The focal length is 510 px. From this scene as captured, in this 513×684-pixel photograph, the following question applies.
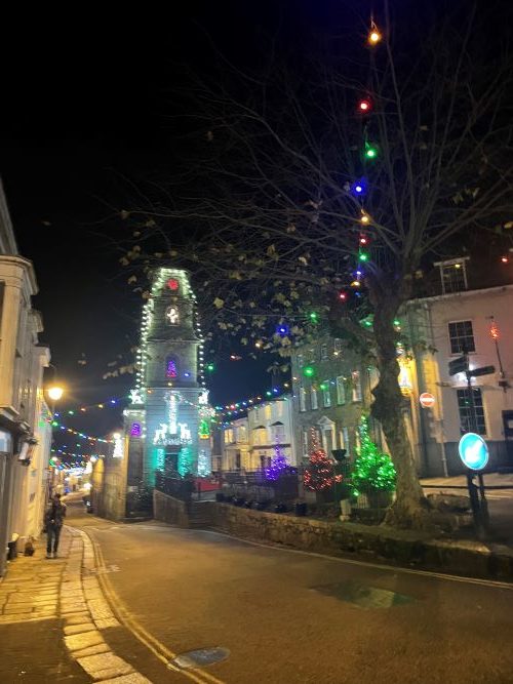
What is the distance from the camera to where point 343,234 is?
526 inches

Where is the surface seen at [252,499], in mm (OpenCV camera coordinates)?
(-155, 6819, 22219)

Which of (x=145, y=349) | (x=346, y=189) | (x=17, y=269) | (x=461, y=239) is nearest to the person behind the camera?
(x=17, y=269)

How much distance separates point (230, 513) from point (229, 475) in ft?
45.7

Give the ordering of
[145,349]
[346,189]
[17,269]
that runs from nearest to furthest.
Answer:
[17,269], [346,189], [145,349]

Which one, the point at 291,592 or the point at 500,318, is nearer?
the point at 291,592

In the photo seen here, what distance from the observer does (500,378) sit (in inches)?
1017

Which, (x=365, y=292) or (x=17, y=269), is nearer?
(x=17, y=269)

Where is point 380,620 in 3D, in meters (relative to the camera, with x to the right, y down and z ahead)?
(1.56, 3.51, 6.48)

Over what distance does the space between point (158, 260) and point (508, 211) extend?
9.24 meters

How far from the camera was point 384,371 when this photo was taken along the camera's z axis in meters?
12.9

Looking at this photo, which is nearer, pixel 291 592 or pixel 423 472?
pixel 291 592

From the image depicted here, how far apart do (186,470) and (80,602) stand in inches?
1290

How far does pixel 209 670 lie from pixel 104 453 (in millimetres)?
51073

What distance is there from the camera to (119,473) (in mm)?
42312

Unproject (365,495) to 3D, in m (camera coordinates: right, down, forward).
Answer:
(3.34, 4.71, 15.76)

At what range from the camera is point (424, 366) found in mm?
27812

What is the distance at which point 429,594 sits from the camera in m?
7.66

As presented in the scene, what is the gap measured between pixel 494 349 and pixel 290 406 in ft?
67.8

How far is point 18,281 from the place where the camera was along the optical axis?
10586 mm

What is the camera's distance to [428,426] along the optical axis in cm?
2744

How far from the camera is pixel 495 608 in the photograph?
675cm

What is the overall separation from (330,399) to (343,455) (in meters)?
19.4
